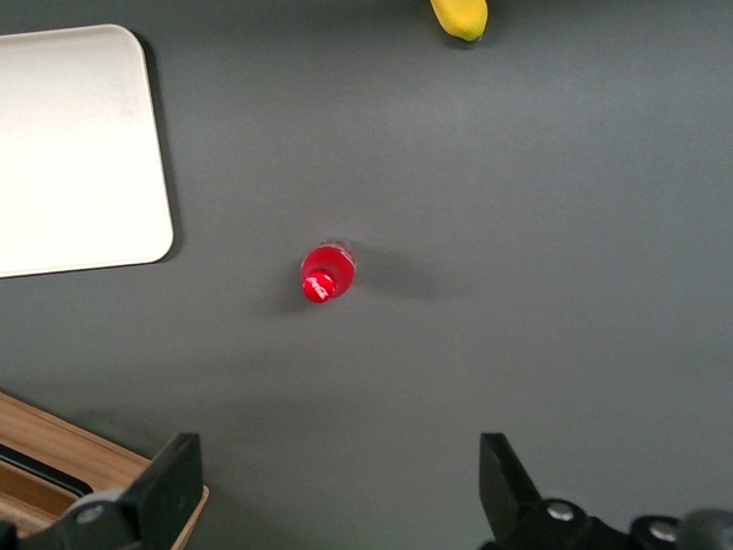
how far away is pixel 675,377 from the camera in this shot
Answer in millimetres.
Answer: 605 mm from the camera.
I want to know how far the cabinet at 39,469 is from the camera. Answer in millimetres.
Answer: Depth: 495 mm.
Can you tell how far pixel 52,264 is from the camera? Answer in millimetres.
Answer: 575 mm or so.
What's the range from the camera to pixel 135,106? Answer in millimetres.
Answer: About 549 mm.
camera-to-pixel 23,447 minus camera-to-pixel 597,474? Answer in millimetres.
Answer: -94 mm, approximately.
